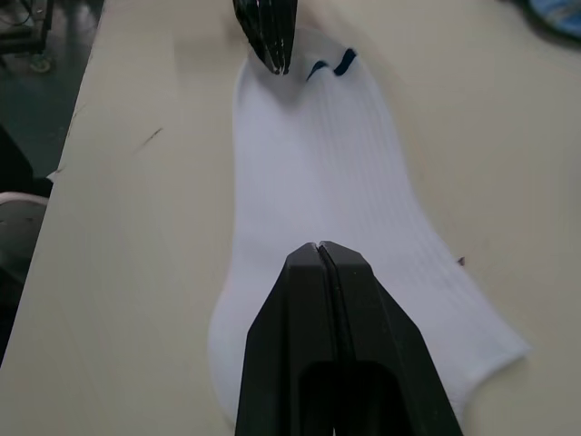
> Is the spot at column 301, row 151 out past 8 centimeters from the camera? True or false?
true
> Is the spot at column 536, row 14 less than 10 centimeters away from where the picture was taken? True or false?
false
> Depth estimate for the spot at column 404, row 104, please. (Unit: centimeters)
The depth is 20.2 centimeters.
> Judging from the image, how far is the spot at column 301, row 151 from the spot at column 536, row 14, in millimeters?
It's about 251 millimeters.
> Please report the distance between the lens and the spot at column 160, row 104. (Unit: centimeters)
Roughly 19.3 centimeters.
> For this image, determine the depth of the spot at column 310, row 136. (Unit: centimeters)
17.8 centimeters.
